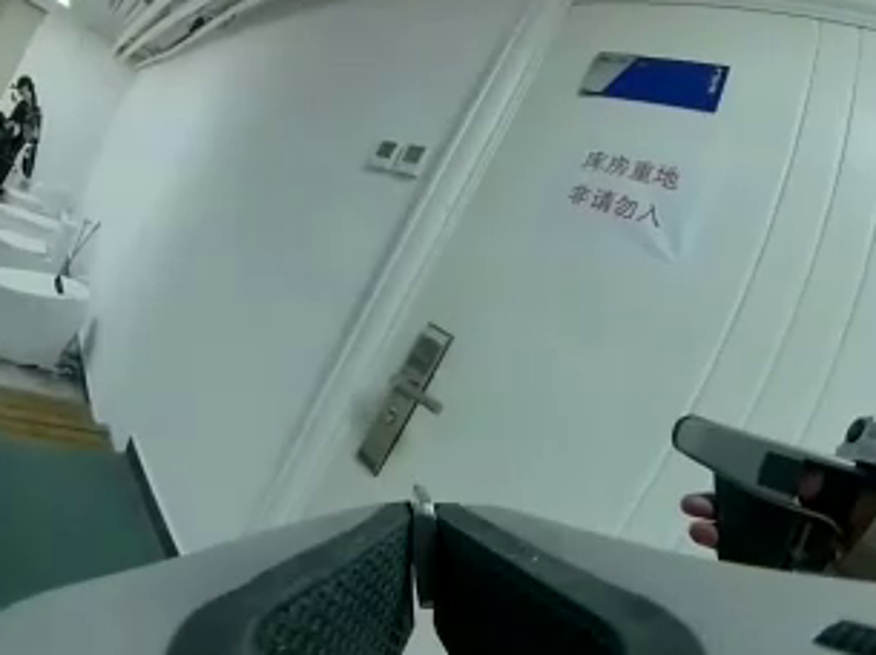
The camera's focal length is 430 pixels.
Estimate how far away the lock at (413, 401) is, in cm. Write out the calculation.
Actual size ~ 33.4 cm
Edges: (376, 476), (447, 334)
Size in pixels = sqrt((447 - 376)**2 + (476 - 334)**2) = 159 px
Depth = focal length * actual size / size in pixels = 430 * 33.4 / 159 = 90.3 cm
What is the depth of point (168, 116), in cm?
296.1
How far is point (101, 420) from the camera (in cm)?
195.5
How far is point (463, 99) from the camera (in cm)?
105.3
